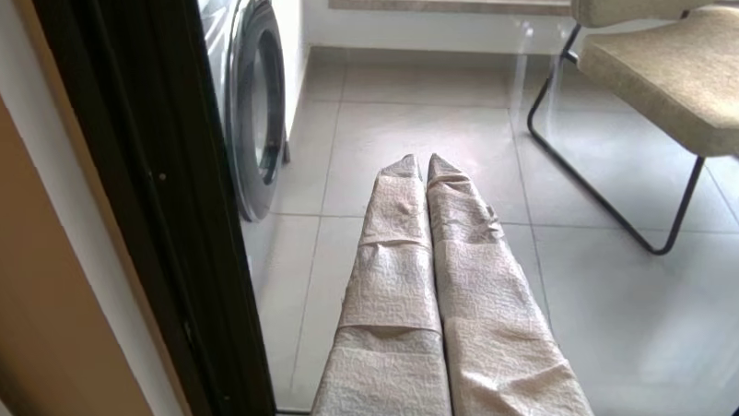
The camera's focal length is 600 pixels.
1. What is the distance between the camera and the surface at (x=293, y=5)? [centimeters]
Its depth is about 176.4 centimeters.
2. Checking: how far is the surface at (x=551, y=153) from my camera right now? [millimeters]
Maybe 1793 millimeters.
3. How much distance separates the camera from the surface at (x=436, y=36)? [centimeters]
Around 205.9 centimeters.
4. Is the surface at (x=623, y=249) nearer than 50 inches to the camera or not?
no
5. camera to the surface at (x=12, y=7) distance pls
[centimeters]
Looks like 50.4 centimeters.
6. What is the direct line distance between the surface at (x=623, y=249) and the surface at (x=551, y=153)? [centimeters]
Close to 38.2 centimeters.
